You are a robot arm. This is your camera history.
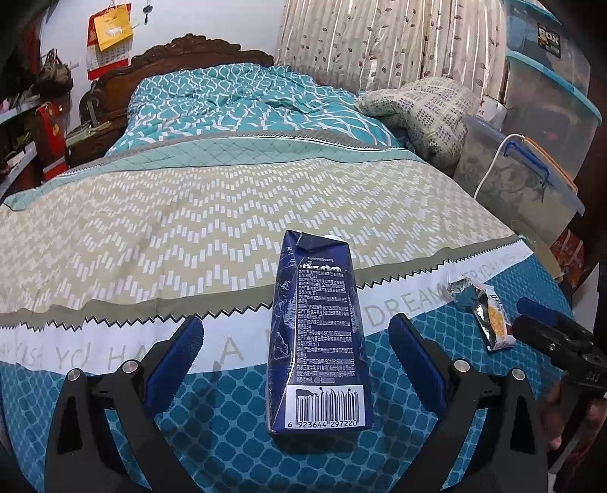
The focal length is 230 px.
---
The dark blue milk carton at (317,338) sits 100mm from the camera.
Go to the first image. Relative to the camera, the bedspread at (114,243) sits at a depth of 187mm.
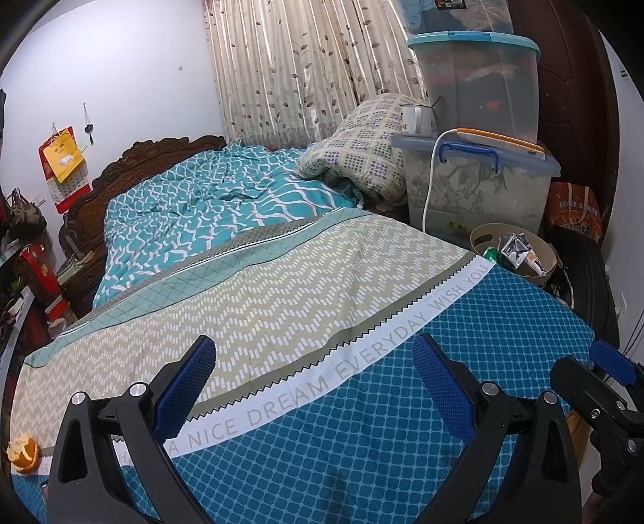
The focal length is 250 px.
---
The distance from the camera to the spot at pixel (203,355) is 95mm.
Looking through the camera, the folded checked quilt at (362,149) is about 680mm away.
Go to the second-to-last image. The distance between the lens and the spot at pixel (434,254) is 235mm.
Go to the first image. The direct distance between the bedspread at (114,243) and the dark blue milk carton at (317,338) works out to 223mm.
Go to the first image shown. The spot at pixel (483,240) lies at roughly 286mm from the camera.
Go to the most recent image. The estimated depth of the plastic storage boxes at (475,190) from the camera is 492mm.
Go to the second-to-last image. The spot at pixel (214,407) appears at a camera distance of 109mm.
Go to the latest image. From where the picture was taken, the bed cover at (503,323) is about 253mm away.
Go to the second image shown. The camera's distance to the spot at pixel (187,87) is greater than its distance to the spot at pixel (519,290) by 1344mm.
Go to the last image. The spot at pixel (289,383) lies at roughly 256mm from the camera.
